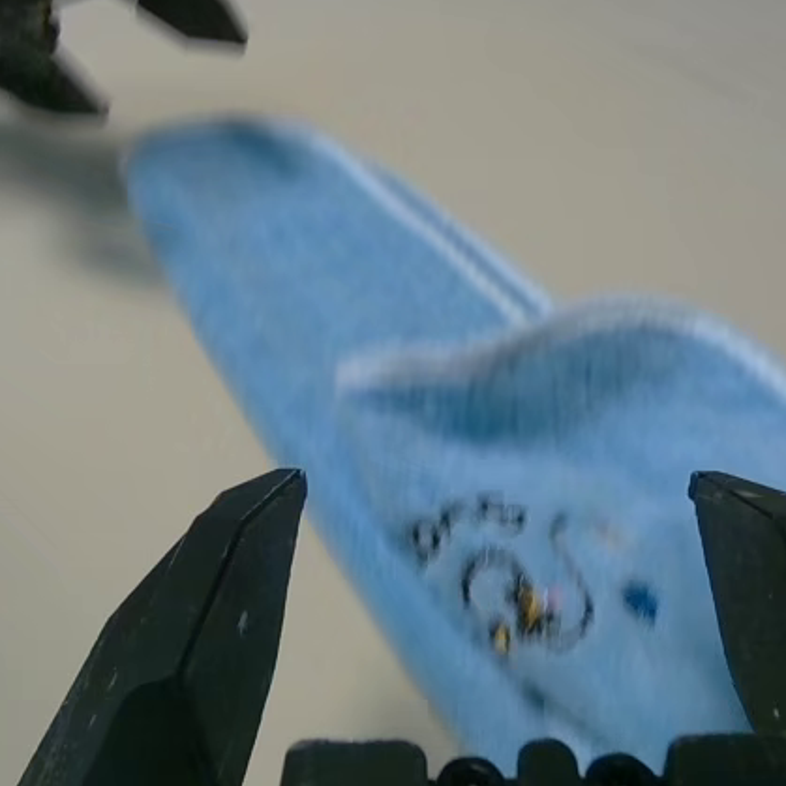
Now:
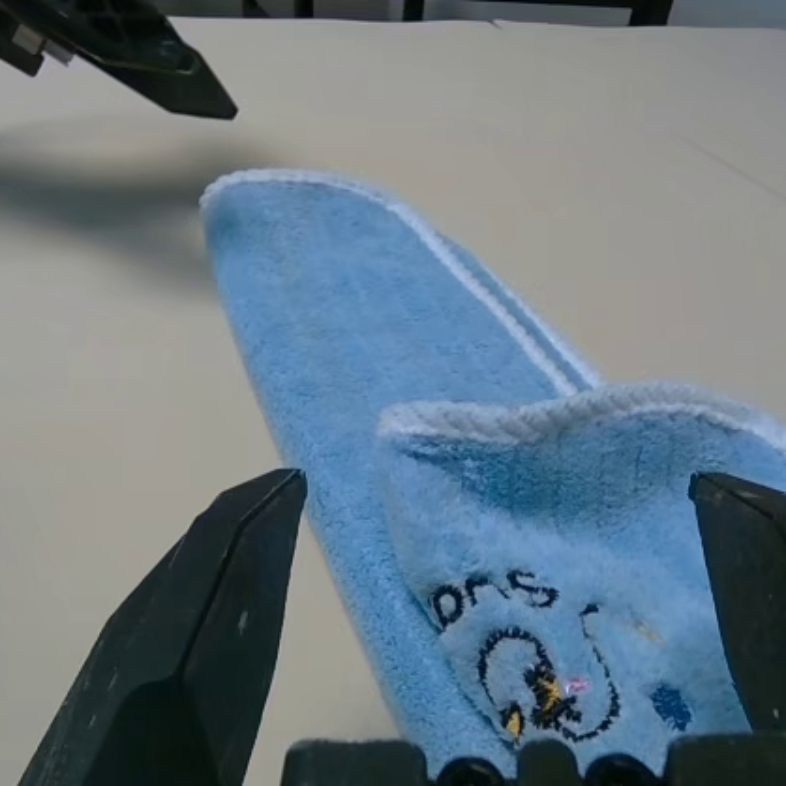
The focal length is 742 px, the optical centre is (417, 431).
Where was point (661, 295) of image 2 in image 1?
[593, 199]
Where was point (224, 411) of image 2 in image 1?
[181, 381]
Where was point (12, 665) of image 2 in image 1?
[22, 655]
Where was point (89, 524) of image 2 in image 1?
[69, 511]
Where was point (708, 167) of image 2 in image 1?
[628, 57]
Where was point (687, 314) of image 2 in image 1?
[620, 215]
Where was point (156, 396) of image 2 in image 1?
[111, 375]
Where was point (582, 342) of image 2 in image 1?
[521, 259]
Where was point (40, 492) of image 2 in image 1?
[15, 488]
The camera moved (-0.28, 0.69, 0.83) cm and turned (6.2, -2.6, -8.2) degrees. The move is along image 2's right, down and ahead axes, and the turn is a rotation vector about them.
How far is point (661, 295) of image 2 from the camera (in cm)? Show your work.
Match in image 1: (593, 199)
Lens distortion: small
With the camera's turn undone = (593, 199) rotated by (-6.2, 2.6, 8.2) degrees = (649, 311)
Disparity in y = 311 - 295 = 16 px
Pixels from centre = 311 - 431 = -120 px
Depth = (focal length · move down - pixels from centre · move ahead) / disparity = (742 · 0.69 - (-120) · 0.83) / 16 = (511.98 - (-99.6)) / 16 = 611.58 / 16 = 38.2 cm
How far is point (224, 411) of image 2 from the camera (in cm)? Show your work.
Match in image 1: (181, 381)
Lens distortion: small
With the camera's turn undone = (181, 381) rotated by (-6.2, 2.6, 8.2) degrees = (222, 431)
Disparity in y = 431 - 411 = 20 px
Pixels from centre = 431 - 431 = 0 px
Depth = (focal length · move down - pixels from centre · move ahead) / disparity = (742 · 0.69 - 0 · 0.83) / 20 = (511.98 - 0) / 20 = 511.98 / 20 = 25.6 cm
